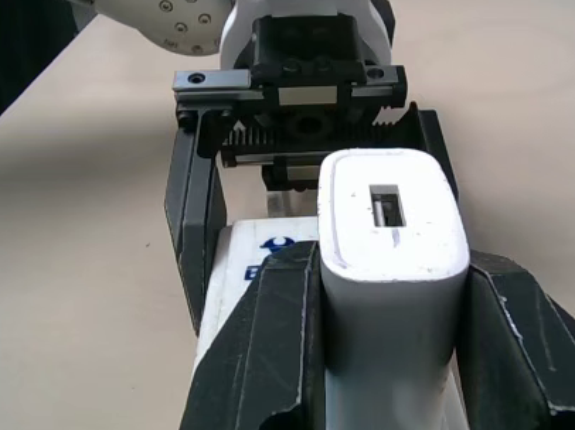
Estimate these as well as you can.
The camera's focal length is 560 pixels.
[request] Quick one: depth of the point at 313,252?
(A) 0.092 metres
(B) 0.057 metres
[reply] (A)
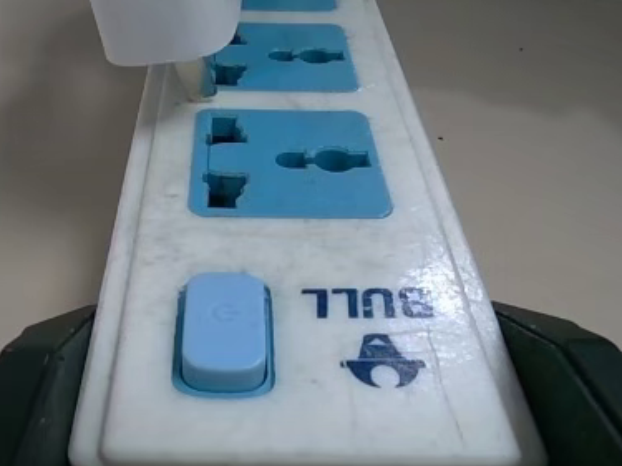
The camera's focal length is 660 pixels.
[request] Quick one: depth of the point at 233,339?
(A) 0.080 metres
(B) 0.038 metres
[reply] (A)
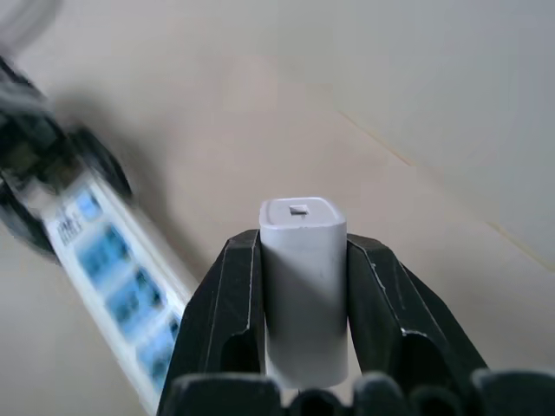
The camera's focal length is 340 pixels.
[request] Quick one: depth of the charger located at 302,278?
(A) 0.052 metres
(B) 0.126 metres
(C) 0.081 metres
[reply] (C)
